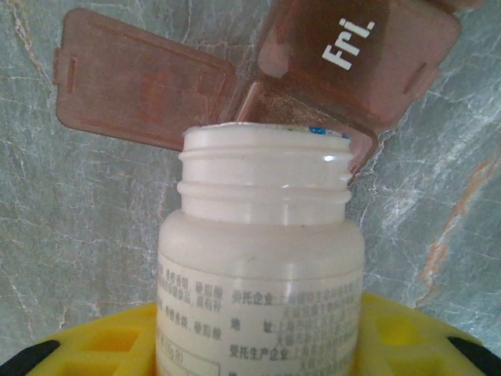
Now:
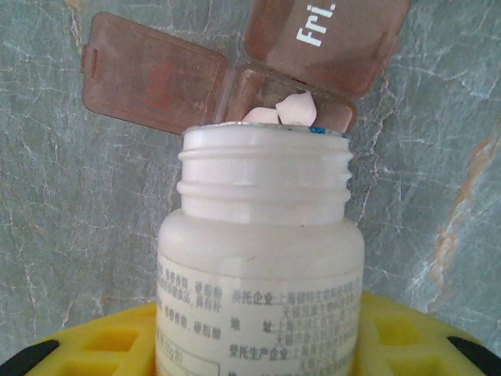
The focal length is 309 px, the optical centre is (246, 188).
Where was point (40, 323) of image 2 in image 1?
[35, 326]
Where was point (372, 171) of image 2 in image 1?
[370, 189]
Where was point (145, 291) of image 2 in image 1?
[143, 297]
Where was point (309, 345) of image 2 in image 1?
moved
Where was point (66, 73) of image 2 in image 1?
[19, 82]
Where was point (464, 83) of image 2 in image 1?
[470, 106]
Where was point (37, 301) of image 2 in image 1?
[28, 307]
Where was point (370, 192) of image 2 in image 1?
[368, 208]
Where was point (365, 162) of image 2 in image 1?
[365, 181]
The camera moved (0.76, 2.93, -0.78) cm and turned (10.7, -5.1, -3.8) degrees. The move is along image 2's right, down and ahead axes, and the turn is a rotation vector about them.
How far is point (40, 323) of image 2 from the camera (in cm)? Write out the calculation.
Match in image 1: (35, 326)
Lens distortion: small
Without the rotation = (35, 326) rotated by (-10.7, 5.1, 3.8) degrees = (44, 377)
Parallax in y = 377 - 323 = 54 px
Pixels from centre = 377 - 188 = 189 px
Depth = (focal length * move down - pixels from centre * move ahead) / parallax = (309 * 2.93 - 189 * (-0.78)) / 54 = (905.37 - (-147.42)) / 54 = 1052.79 / 54 = 19.5 cm
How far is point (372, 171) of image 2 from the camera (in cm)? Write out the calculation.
Match in image 1: (370, 189)
Lens distortion: small
Without the rotation = (370, 189) rotated by (-10.7, 5.1, 3.8) degrees = (404, 258)
Parallax in y = 258 - 171 = 87 px
Pixels from centre = 258 - 188 = 70 px
Depth = (focal length * move down - pixels from centre * move ahead) / parallax = (309 * 2.93 - 70 * (-0.78)) / 87 = (905.37 - (-54.6)) / 87 = 959.97 / 87 = 11.0 cm
